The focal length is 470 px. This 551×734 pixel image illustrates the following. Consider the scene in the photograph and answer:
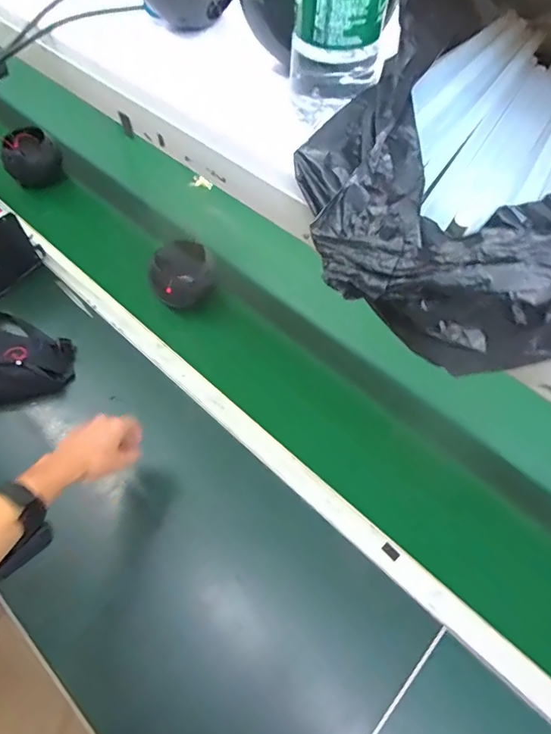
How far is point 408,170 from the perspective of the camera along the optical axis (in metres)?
0.312

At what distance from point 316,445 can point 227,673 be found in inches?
14.73

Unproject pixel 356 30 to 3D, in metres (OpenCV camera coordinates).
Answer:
(0.054, -0.225, 0.320)

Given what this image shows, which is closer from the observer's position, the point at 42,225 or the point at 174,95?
the point at 174,95

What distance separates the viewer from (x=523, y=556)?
0.672m

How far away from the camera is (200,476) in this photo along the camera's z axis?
2.613 ft

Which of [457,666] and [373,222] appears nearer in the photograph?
[373,222]

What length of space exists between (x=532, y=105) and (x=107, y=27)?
0.451 m

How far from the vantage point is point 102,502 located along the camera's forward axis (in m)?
0.709

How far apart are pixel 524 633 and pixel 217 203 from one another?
1060 mm

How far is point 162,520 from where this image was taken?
2.532 ft

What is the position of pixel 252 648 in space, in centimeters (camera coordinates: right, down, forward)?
(-3.7, 42.9, 71.7)

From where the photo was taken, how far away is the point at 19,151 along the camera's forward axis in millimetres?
1040

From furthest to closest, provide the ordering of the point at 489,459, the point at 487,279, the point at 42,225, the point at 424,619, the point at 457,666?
the point at 42,225, the point at 489,459, the point at 424,619, the point at 457,666, the point at 487,279

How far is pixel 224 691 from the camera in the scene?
2.240 ft

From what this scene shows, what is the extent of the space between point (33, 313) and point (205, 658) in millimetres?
678

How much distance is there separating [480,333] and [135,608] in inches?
26.82

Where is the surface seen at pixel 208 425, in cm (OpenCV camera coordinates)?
(-11.6, 9.9, 79.8)

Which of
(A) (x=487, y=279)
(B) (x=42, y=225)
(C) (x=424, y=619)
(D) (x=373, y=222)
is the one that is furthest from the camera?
(B) (x=42, y=225)

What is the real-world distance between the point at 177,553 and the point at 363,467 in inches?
13.40

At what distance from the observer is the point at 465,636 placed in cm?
62.8

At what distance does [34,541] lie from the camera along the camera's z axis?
1.659 ft

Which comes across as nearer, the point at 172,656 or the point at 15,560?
the point at 15,560
